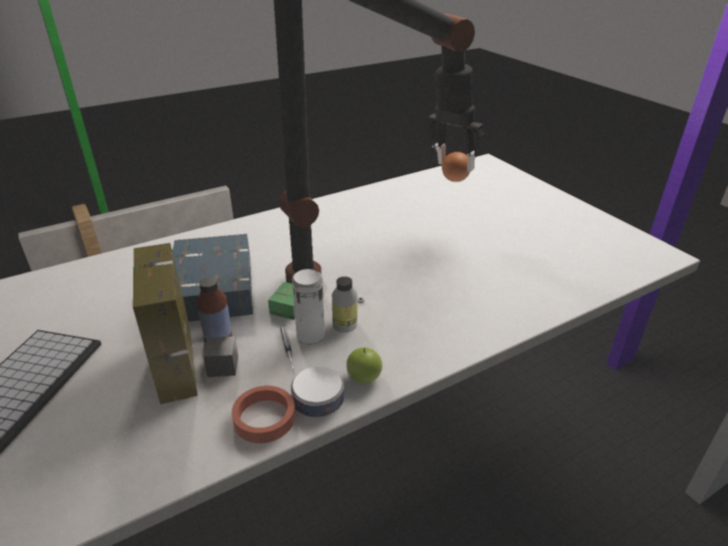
**Estimate how far from the lens the bottle located at x=344, y=306 is. In metres, please. Number only.**
1.017

**Camera distance of the can located at x=318, y=391 in metres? Number only.**
0.881

**Is the camera closer to the screwdriver located at x=287, y=343 than to the spot at x=415, y=436? (Y/N)**
Y

**How far does the camera sit from the box located at x=282, y=302 in metres? Number only.**
1.070

**Guess how far the spot at x=193, y=279 is from the lens. In metres, please. Number only.**
1.087

**If I'm looking through this camera, how far away is the spot at x=696, y=346 in metres? Number only.**
2.302

